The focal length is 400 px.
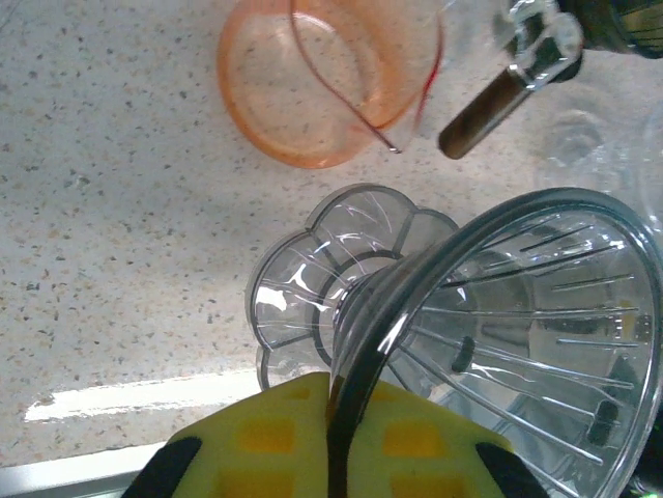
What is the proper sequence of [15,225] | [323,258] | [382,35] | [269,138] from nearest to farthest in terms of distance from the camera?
[323,258], [15,225], [269,138], [382,35]

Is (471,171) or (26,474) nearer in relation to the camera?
(26,474)

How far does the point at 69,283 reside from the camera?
0.655 feet

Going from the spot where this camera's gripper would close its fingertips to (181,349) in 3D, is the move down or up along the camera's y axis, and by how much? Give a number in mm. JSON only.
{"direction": "down", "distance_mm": 22}

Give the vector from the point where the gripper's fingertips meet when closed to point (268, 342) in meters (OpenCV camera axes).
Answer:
(-0.026, 0.003, 0.068)

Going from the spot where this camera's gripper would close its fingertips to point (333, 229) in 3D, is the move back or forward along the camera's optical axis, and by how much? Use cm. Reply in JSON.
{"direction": "forward", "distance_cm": 6.6}

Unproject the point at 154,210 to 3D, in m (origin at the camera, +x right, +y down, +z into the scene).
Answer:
(-0.094, -0.020, 0.215)

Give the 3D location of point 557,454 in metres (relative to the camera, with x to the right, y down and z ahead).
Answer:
(0.090, 0.082, 0.159)

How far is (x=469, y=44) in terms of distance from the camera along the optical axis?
30.3 cm

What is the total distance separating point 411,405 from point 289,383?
26 millimetres

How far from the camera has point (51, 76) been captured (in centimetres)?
19.2

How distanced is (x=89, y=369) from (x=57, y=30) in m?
0.168

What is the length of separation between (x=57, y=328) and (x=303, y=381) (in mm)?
174

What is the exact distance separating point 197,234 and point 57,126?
0.276 ft

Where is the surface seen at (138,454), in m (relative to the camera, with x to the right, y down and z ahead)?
(-0.106, 0.113, 0.218)

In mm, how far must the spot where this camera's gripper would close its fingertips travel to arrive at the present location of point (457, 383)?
82

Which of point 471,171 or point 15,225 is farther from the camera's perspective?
point 471,171

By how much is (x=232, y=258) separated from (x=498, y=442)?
0.193 meters

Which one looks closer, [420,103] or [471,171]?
[420,103]

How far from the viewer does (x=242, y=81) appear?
0.231 m

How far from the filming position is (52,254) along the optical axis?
0.196 m

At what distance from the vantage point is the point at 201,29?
0.722ft

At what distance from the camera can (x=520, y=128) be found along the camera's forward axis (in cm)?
33.0

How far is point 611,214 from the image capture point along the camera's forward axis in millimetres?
114

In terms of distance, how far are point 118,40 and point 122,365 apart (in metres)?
0.168

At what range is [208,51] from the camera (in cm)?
22.2

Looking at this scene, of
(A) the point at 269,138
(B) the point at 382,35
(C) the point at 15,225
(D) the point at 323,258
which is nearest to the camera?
(D) the point at 323,258
